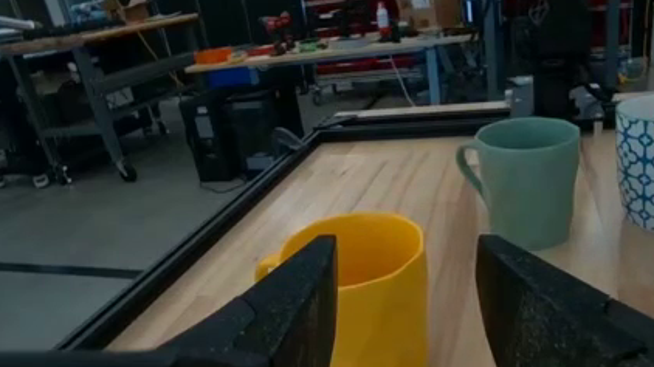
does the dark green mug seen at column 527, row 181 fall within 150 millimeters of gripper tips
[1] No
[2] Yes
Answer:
[1]
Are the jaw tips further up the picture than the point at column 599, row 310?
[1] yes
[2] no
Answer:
[1]
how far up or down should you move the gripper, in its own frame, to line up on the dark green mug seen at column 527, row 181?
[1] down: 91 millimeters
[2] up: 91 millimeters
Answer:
[1]
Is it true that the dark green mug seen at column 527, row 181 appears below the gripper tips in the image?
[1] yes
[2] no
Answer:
[2]
